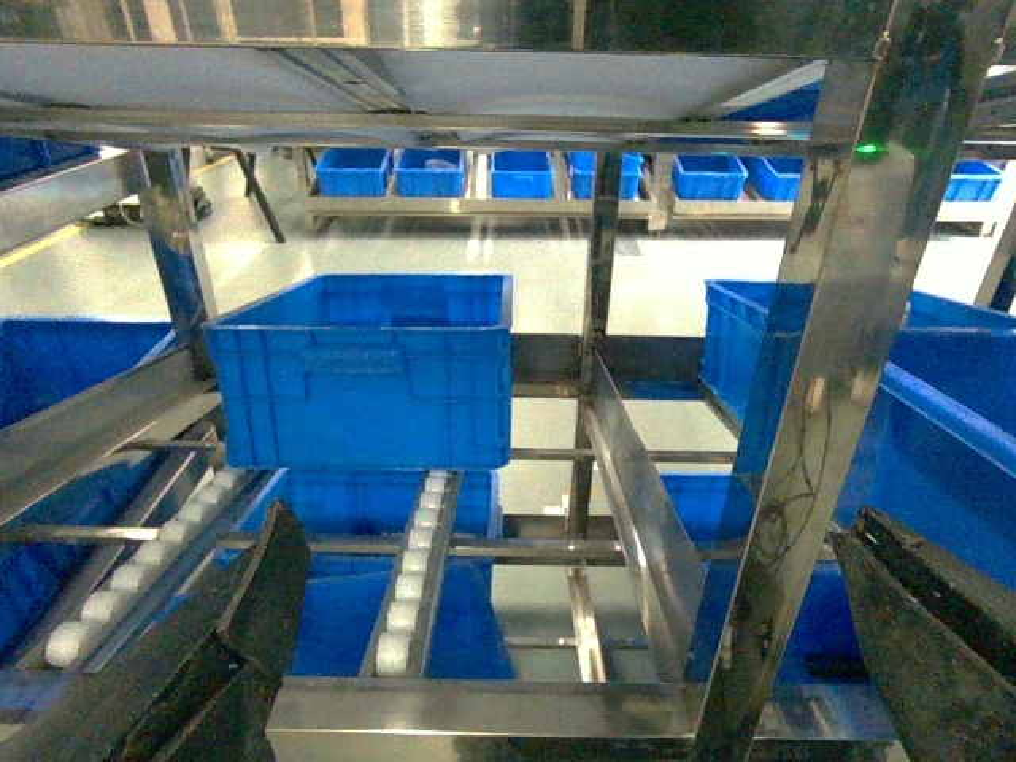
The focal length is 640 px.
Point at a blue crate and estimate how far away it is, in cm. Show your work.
Position in the image: (351, 372)
Edge pixels: (218, 372), (510, 372)
Size in the image = 510 - 218 = 292 px
True size ≈ 30.7 cm
Depth = focal length × true size / size in the image = 640 × 30.7 / 292 = 67.3 cm
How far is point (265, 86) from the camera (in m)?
0.348
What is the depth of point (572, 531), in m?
1.279
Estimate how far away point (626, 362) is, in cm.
109.9
